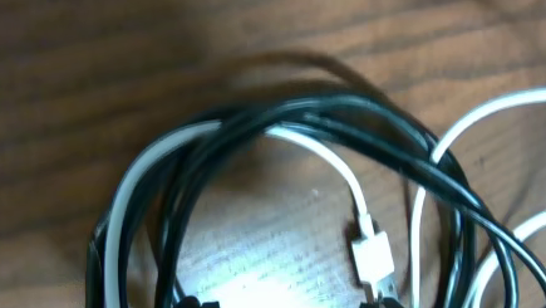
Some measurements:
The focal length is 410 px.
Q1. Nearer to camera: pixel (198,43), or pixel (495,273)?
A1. Pixel (198,43) is the nearer one.

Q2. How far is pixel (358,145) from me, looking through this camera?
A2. Its depth is about 5.2in.

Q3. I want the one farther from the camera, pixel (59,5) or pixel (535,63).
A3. My answer is pixel (535,63).

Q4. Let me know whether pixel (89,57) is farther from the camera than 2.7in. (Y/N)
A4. Y

